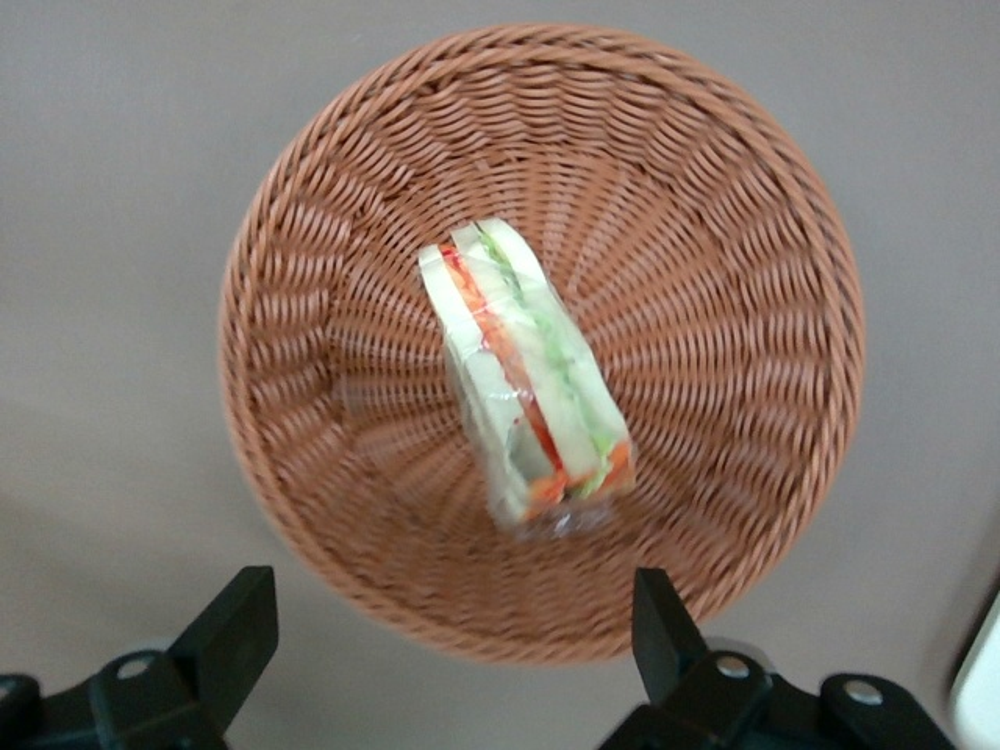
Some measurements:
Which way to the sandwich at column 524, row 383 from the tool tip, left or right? right
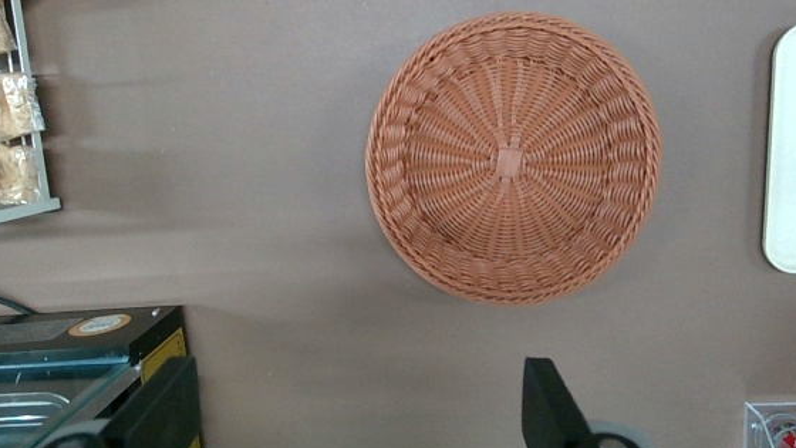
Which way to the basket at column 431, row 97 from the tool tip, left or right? right
